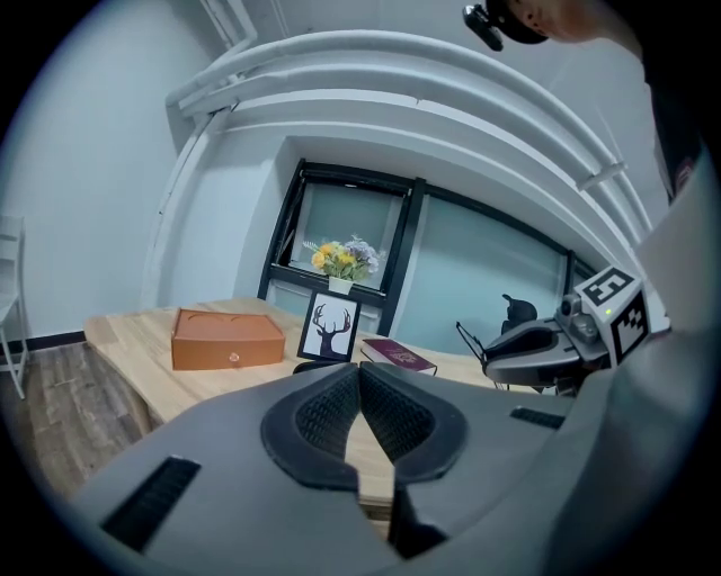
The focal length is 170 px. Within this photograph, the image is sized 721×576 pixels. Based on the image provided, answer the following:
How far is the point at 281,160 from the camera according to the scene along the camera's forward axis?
92.8 centimetres

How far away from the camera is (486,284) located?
1.118 metres

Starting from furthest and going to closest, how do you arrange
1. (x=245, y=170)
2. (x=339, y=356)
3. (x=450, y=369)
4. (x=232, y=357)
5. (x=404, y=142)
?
1. (x=245, y=170)
2. (x=404, y=142)
3. (x=450, y=369)
4. (x=339, y=356)
5. (x=232, y=357)

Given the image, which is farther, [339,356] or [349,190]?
[349,190]

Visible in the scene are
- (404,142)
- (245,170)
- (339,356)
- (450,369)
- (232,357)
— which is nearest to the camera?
(232,357)

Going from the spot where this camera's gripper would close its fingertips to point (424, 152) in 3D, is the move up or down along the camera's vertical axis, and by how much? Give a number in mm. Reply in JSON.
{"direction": "up", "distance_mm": 825}

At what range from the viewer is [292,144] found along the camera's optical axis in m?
0.955

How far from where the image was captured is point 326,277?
3.903 feet

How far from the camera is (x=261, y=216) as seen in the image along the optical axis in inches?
37.99

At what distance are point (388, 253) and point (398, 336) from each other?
0.618m

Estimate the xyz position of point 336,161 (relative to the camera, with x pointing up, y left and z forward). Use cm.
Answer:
(92.6, 16.9, 110.5)

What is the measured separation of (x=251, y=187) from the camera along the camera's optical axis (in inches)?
34.89

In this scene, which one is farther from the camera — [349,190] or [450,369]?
[349,190]

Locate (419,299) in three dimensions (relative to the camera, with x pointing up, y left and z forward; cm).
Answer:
(-11.1, -43.4, 117.1)

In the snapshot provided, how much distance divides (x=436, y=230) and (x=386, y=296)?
0.617 meters

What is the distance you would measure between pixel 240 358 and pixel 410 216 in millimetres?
1153

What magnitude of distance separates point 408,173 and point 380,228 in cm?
45.1

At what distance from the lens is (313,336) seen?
461 millimetres

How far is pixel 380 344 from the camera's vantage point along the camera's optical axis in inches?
22.81

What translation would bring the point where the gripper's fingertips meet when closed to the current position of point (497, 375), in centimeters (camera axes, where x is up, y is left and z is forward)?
(-4.3, -13.9, 2.8)

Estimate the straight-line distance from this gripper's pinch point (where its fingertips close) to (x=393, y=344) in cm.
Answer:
55.1

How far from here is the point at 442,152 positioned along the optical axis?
800 millimetres

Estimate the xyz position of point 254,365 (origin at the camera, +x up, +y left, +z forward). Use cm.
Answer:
(-18.6, 24.0, 33.1)

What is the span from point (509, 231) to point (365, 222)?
1.199 m

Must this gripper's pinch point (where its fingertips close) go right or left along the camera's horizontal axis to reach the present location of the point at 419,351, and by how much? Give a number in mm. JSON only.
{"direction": "right", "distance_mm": 272}

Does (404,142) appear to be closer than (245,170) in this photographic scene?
Yes

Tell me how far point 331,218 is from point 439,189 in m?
0.850
